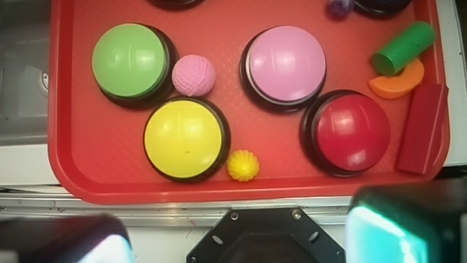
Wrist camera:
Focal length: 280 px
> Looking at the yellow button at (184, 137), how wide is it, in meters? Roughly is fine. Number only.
0.07
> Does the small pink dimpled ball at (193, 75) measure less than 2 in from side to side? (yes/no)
yes
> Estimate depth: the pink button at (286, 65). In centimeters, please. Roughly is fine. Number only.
26
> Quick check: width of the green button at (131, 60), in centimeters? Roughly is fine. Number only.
7
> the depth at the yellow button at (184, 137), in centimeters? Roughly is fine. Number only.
25
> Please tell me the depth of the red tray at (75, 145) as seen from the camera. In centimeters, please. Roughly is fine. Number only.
29
